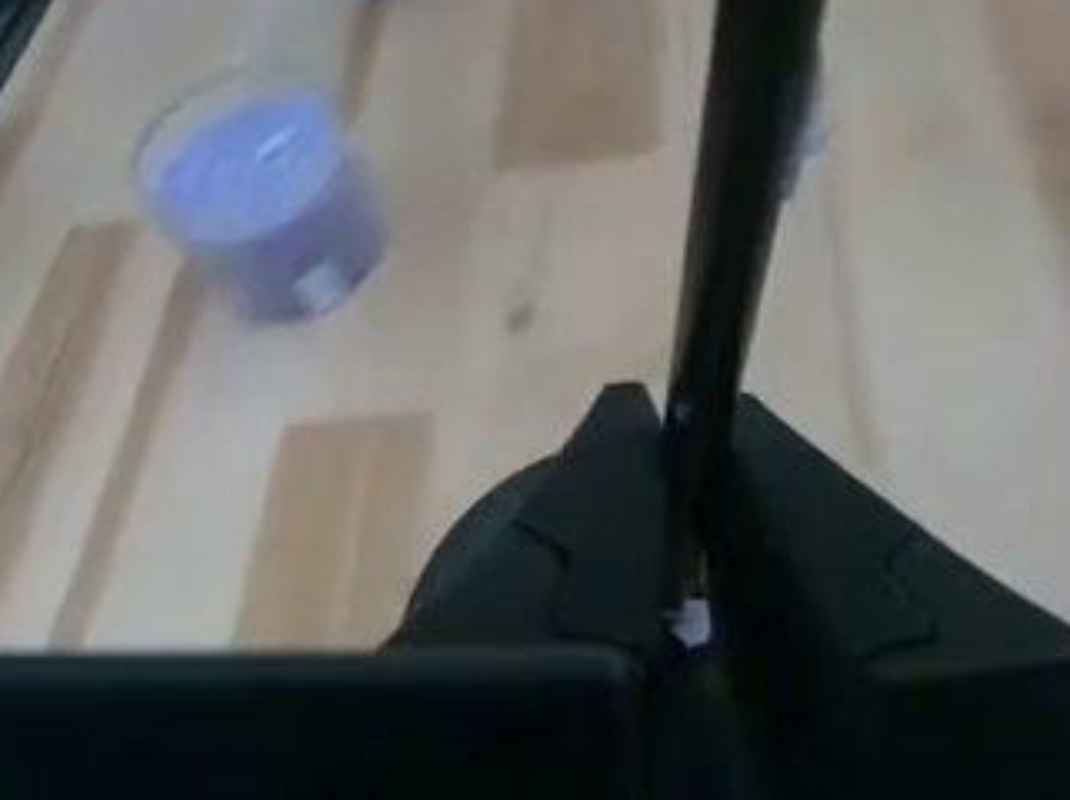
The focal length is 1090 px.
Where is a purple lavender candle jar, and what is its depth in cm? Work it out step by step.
Location: (255, 181)
Edges: (178, 239), (357, 157)
Size in pixels = √((357 - 178)² + (239 - 157)²) = 197 px
Actual size ≈ 4.7 cm
Distance = focal length · actual size / size in pixels = 1090 · 4.7 / 197 = 26.0 cm
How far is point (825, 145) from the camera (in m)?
0.28
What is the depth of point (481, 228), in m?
0.28
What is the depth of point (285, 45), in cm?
35.8
